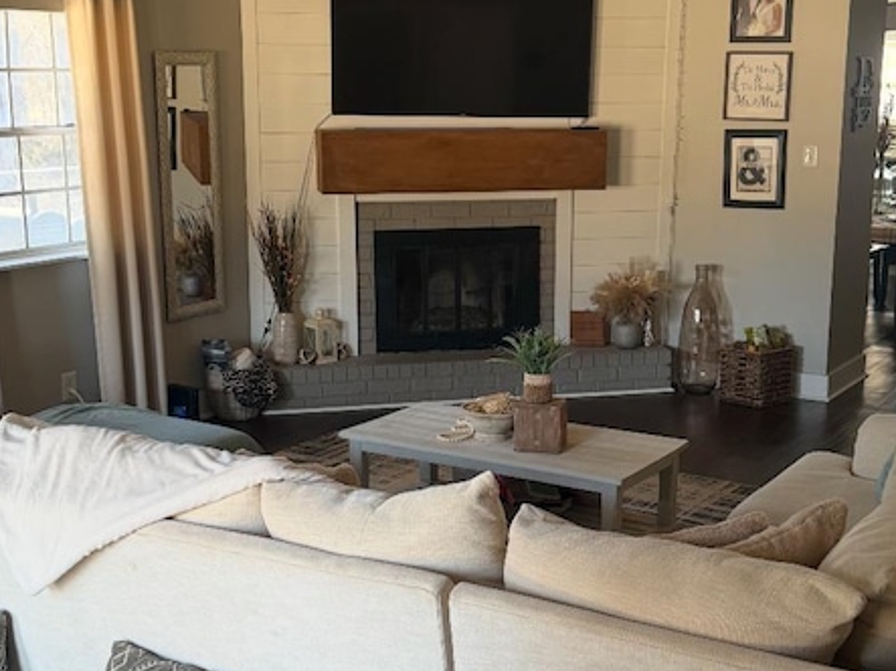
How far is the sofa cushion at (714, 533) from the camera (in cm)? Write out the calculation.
Opposite edges: (665, 538), (763, 514)
Real span ≈ 22.2 cm
Span in pixels = √((763 − 665)² + (538 − 514)²) = 101 px
Focal length ≈ 1330 px
Distance from the camera = focal length × real span ÷ span in pixels = 1330 × 22.2 ÷ 101 = 292.3 cm
